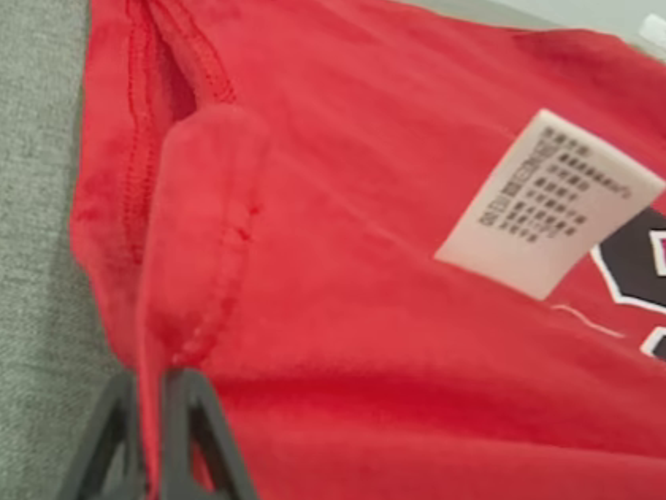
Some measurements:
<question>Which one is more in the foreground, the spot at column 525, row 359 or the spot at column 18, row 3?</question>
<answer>The spot at column 525, row 359</answer>
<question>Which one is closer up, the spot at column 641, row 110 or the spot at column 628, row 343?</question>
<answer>The spot at column 628, row 343</answer>
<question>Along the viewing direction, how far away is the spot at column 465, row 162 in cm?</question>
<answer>Roughly 22.4 cm</answer>
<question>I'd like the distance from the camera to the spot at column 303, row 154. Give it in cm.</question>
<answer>Roughly 19.3 cm</answer>
